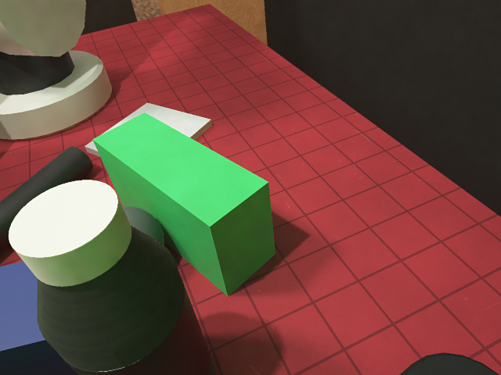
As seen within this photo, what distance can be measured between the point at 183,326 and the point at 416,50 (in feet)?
1.22

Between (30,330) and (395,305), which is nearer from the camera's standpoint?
(30,330)

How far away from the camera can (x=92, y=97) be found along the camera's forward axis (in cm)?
38.3

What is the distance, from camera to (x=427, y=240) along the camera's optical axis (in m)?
0.23

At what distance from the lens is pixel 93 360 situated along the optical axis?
0.389 ft

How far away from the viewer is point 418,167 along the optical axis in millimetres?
284

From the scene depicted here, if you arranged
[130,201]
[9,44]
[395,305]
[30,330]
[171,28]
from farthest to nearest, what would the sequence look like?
[171,28] > [9,44] > [130,201] > [395,305] > [30,330]

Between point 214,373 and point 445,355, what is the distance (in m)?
0.11

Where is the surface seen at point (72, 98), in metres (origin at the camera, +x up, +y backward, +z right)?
(0.084, -0.364, -0.167)

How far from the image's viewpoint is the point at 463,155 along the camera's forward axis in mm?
385

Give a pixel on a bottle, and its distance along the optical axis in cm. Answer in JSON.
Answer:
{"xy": [106, 287], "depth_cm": 11.2}

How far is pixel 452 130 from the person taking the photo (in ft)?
1.27

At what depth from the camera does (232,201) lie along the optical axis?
0.630ft

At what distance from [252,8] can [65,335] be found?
149.5cm

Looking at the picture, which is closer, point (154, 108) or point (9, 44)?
point (9, 44)

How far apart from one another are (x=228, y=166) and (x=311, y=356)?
4.16 inches

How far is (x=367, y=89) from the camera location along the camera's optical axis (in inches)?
19.34

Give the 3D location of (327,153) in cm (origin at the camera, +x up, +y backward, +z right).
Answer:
(2.7, -30.7, 6.1)
